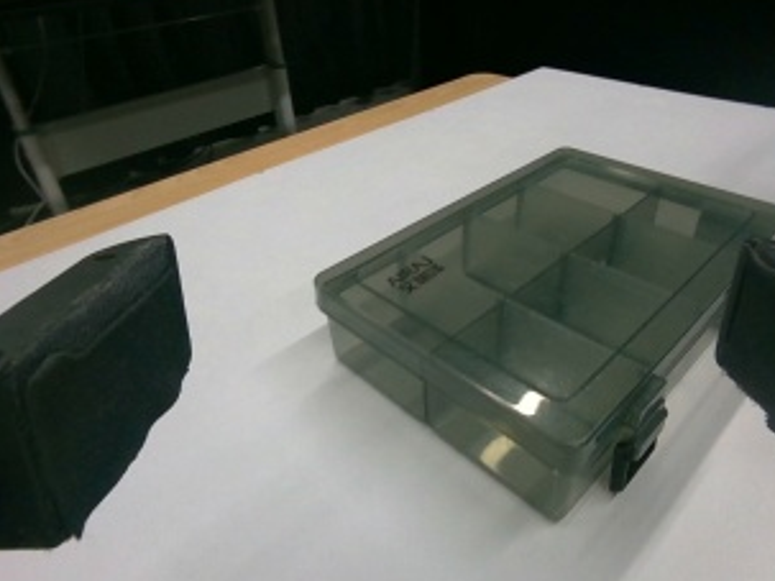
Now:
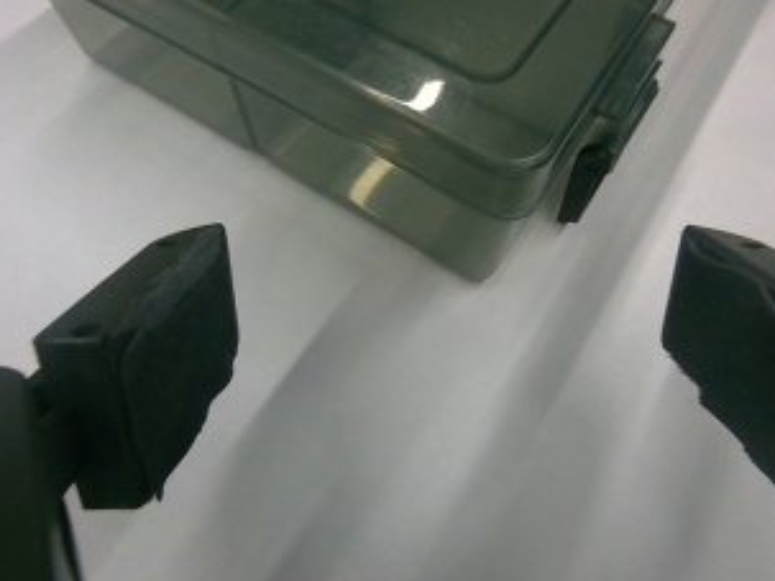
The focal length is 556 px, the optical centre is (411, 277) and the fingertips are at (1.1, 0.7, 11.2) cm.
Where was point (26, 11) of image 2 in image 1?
[308, 328]
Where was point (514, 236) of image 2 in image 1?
[579, 492]
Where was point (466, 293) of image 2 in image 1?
[547, 527]
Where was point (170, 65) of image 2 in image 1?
[383, 367]
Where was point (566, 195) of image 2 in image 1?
[612, 472]
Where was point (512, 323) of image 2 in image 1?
[576, 553]
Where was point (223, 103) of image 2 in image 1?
[412, 393]
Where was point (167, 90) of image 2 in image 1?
[379, 381]
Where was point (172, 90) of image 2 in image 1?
[382, 382]
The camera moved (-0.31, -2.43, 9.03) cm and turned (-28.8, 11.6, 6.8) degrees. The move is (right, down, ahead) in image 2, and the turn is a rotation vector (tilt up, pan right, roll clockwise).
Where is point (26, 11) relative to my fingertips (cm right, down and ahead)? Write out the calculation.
Same point in image 1: (308, 328)
Lens distortion: small
With the camera's turn undone = (308, 328) rotated by (28.8, -11.6, -6.8) degrees = (158, 50)
Parallax in x = 158 − 26 = 132 px
Pixels from centre = 158 − 411 = -253 px
Depth = (focal length × move right − pixels from centre × move ahead) / parallax = (556 × (-0.31) − (-253) × 9.03) / 132 = (-172.36 − (-2284.59)) / 132 = 2112.23 / 132 = 16.0 cm
Right of the camera ≈ -11.2 cm
Down from the camera ≈ -7.8 cm
Offset = (right, down, depth) − fingertips = (-11.2, -7.8, 16.0) − (1.1, 0.7, 11.2) = (-12.3, -8.5, 4.8) cm
If I closed now, would that point be between the fingertips? no
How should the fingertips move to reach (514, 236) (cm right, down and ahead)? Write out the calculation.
Same point in image 1: (579, 492)
Lens distortion: small
With the camera's turn undone = (579, 492) rotated by (28.8, -11.6, -6.8) degrees = (460, 187)
Parallax in x = 460 − 514 = -54 px
Pixels from centre = 460 − 411 = 49 px
Depth = (focal length × move right − pixels from centre × move ahead) / parallax = (556 × (-0.31) − 49 × 9.03) / (-54) = (-172.36 − 442.47) / (-54) = -614.83 / (-54) = 11.4 cm
Right of the camera = (x − centre x) × depth / focal length = (514 − 411) × 11.4 / 556 = 2.1 cm
Down from the camera = (y − centre y) × depth / focal length = (236 − 277) × 11.4 / 556 = -0.8 cm
Offset = (right, down, depth) − fingertips = (2.1, -0.8, 11.4) − (1.1, 0.7, 11.2) = (1.0, -1.5, 0.2) cm
If I closed now, would that point be between the fingertips? maybe
